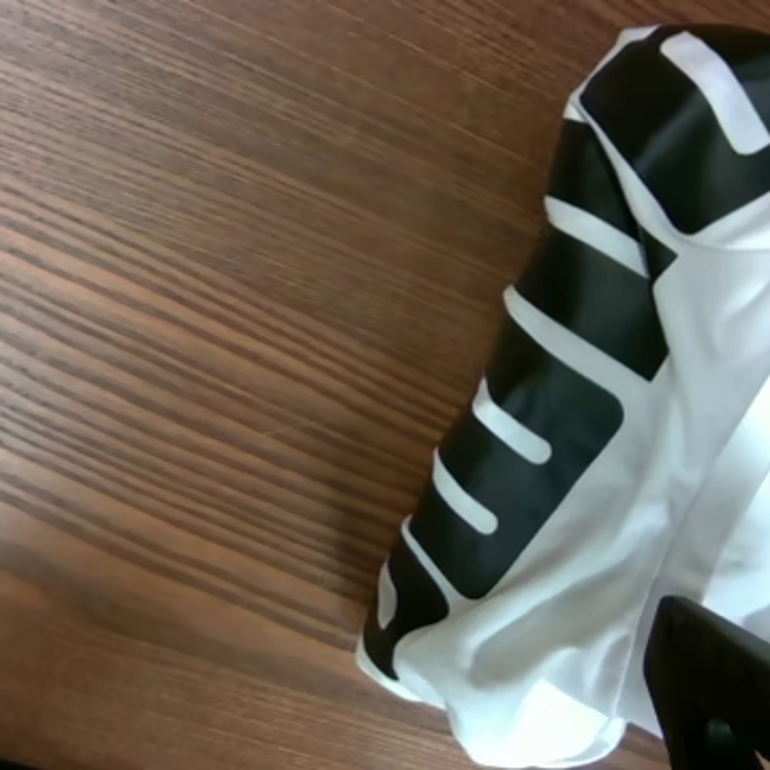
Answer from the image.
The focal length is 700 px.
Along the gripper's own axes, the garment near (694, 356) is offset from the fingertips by 0.094 m right, 0.003 m up and 0.087 m forward.
